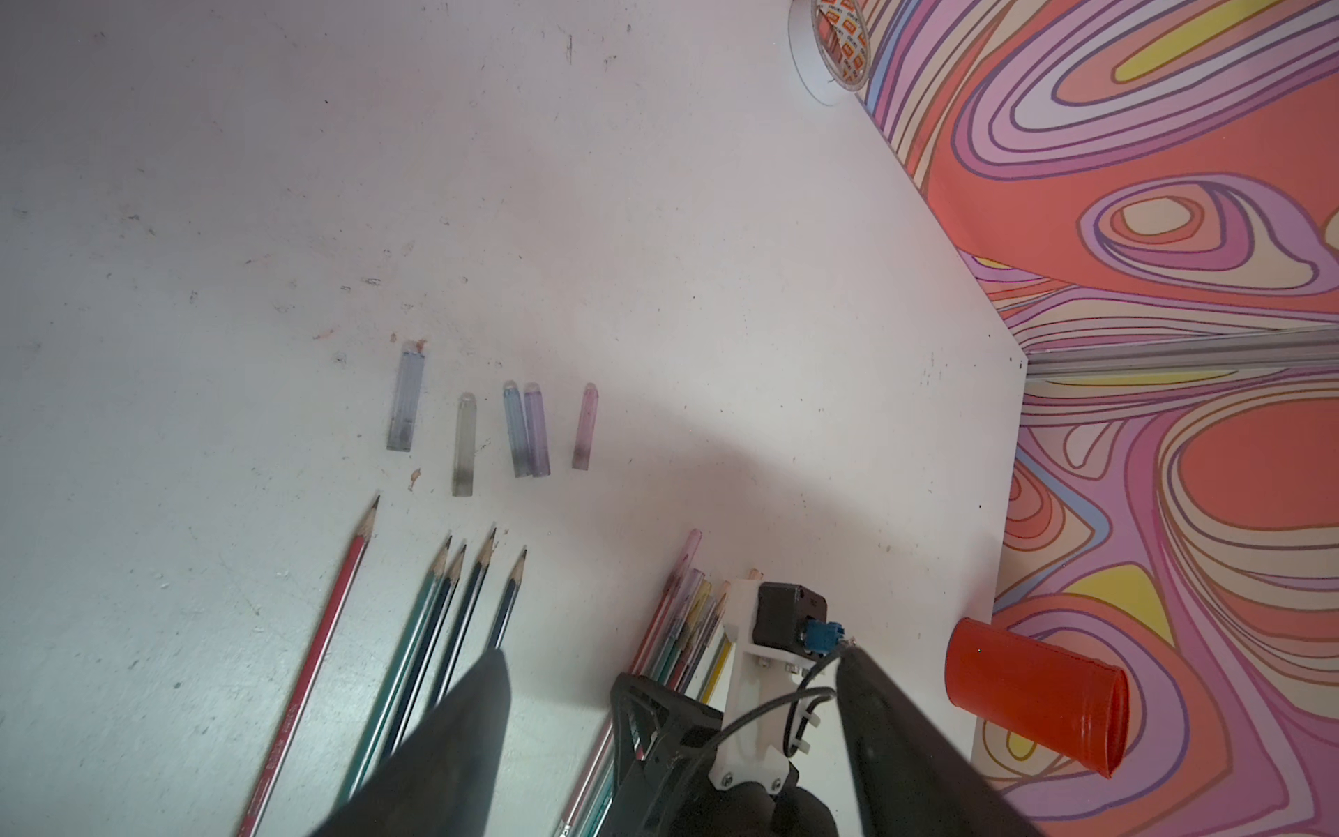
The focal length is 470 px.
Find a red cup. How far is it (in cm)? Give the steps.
Location: (1034, 687)
Opposite edges: (1018, 734), (1060, 648)
Size in pixels = √((1060 - 1018)² + (734 - 648)²) = 96 px
Actual size ≈ 10.2 cm
Depth = focal length × actual size / size in pixels = 470 × 10.2 / 96 = 49.9 cm
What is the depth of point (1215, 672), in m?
0.538
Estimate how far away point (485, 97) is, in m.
0.260
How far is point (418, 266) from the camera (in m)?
0.240
